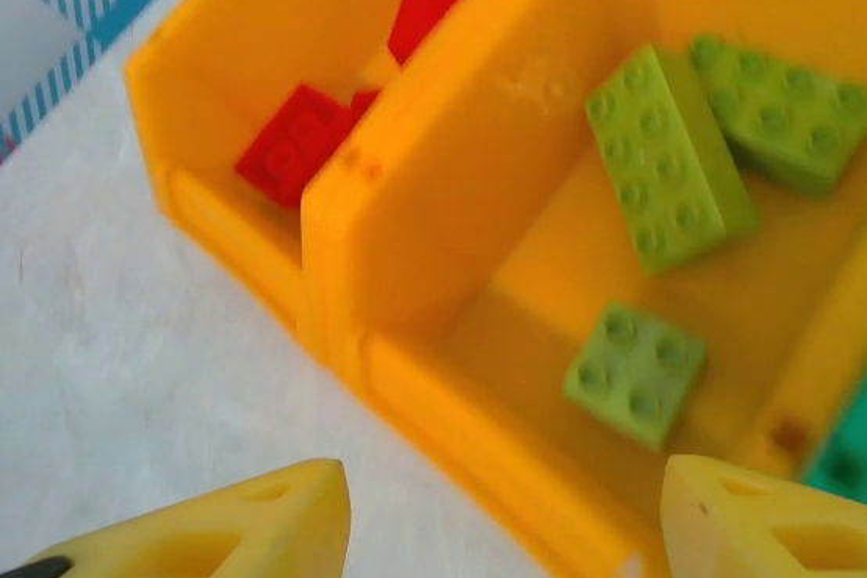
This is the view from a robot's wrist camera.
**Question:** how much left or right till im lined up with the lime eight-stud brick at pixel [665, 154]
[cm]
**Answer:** right 5.0 cm

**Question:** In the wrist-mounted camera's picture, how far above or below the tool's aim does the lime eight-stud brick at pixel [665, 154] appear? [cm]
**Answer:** up 1.9 cm

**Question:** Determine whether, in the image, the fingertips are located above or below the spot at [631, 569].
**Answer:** above

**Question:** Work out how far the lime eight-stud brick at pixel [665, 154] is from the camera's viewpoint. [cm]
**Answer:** 18.5 cm

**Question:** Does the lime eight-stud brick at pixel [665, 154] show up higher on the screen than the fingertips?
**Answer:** yes

